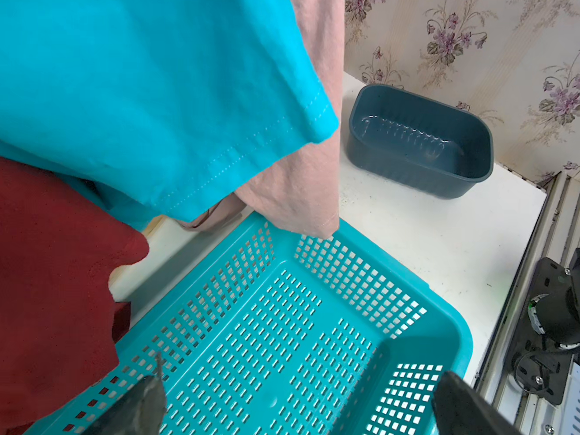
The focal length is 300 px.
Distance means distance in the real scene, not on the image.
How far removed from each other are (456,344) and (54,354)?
13.13 inches

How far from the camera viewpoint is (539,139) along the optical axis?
0.566m

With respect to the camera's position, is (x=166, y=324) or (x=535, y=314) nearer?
(x=166, y=324)

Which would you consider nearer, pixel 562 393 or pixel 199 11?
pixel 199 11

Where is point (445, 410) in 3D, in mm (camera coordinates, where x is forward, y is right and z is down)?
(87, 47, 54)

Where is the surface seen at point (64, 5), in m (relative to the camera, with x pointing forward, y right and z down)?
(0.102, -0.075, -0.066)

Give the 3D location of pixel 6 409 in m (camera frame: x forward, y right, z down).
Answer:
(0.179, -0.166, 0.105)

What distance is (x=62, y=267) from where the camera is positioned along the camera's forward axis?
18.2 cm

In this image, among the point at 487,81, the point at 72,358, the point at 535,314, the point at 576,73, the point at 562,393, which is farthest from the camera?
the point at 487,81

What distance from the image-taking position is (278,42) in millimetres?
106

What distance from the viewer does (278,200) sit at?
28.4 centimetres

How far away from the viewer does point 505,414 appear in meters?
0.355

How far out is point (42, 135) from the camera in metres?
0.115

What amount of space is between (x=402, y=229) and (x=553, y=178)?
376mm

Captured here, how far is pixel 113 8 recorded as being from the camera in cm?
10.9

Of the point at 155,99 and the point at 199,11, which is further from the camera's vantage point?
the point at 155,99

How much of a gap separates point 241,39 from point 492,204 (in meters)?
0.559

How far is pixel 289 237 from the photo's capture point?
0.398 meters

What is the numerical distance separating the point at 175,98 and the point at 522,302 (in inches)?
20.45

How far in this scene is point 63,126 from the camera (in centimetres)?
11.7

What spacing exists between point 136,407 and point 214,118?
110 mm

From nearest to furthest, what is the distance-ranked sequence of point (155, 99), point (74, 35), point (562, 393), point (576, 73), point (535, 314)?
point (74, 35) < point (155, 99) < point (562, 393) < point (535, 314) < point (576, 73)

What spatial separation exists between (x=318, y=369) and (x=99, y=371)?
235 millimetres
